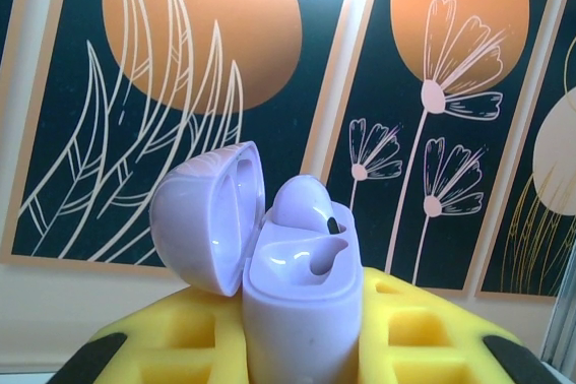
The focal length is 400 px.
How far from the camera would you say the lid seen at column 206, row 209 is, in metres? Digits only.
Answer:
0.062
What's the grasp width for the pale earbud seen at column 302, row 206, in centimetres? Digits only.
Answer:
1.2
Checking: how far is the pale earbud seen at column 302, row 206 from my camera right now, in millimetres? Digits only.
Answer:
82
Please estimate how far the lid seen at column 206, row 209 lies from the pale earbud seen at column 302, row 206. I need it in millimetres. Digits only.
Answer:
25
